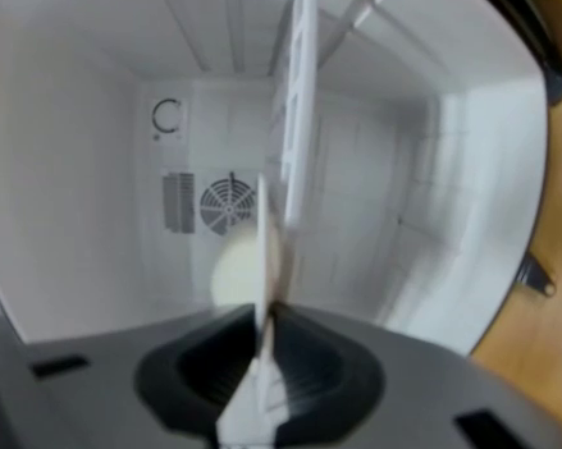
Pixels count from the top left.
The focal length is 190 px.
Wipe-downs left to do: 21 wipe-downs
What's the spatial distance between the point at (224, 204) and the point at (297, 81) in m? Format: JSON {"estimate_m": 0.192}
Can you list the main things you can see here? White compartment, round and rectangular vents, dial, white panel, black gripper
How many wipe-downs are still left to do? 21 wipe-downs
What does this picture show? A black gripper holds something thin and white in front of a white, box-like interior with vents on its back wall.
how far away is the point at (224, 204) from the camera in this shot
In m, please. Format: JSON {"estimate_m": 0.248}
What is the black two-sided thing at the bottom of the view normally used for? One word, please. Gripping
